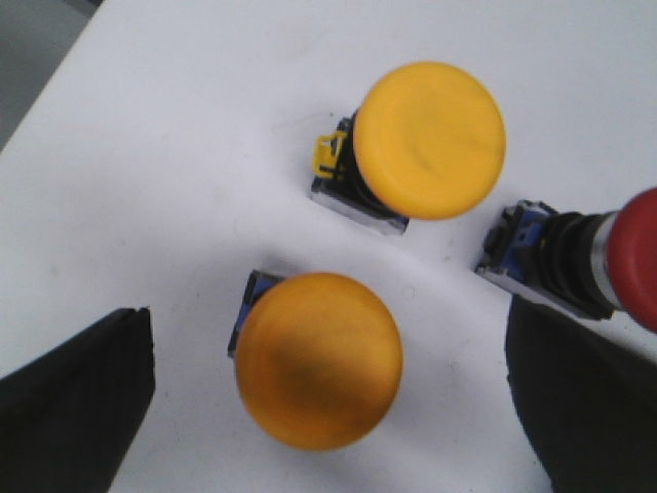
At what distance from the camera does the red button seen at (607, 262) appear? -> 132 mm.
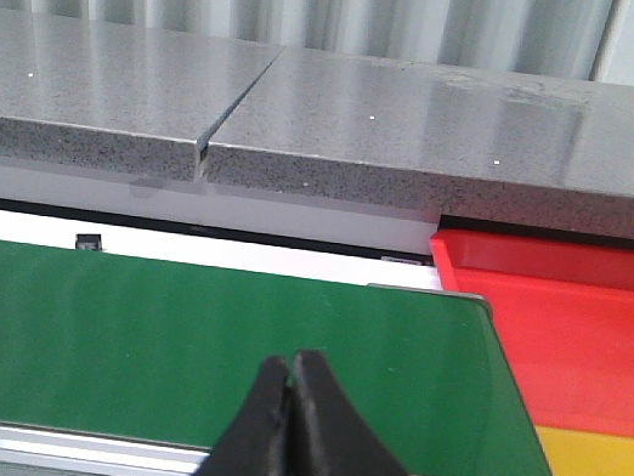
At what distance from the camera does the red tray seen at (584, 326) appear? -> 499 mm.
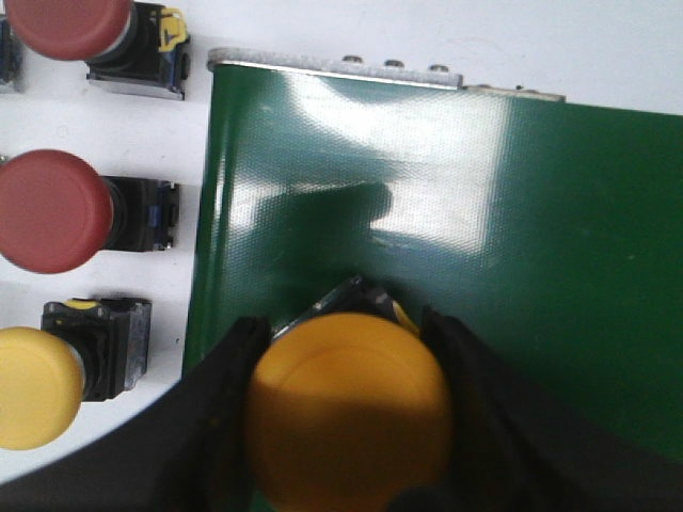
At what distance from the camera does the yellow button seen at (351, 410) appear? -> 95 mm.
